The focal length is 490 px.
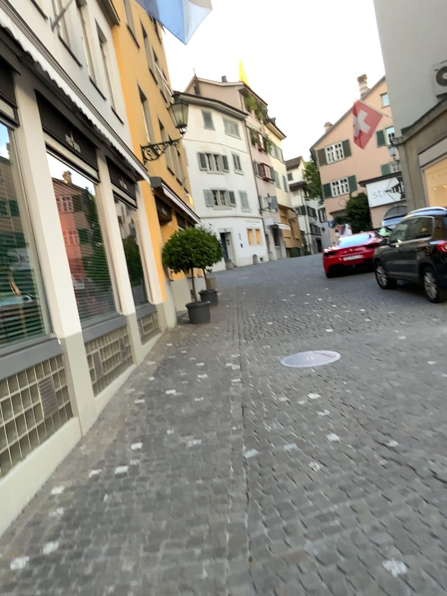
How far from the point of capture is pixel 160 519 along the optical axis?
285 centimetres

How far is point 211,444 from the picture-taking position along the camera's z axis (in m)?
3.83

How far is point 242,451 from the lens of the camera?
3.61m

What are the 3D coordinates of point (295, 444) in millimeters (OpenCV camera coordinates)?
(534, 1116, 3586)

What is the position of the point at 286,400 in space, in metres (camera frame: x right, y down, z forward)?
(0.60, 1.02, 4.59)

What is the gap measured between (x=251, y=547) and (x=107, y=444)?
206cm

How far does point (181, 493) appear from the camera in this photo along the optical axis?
3117mm

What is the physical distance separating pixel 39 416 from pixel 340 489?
2317mm

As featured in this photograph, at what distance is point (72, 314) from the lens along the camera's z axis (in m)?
4.60

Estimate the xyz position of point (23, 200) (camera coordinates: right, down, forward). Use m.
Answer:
(-1.82, -0.83, 4.49)

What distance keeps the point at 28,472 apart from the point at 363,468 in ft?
7.24

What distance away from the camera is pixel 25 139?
4469 millimetres

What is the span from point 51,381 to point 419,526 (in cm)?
295

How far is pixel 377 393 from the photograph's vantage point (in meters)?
4.37

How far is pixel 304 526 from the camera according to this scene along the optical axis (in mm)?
2545

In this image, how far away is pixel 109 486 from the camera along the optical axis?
11.1 feet

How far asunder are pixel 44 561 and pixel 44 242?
281cm
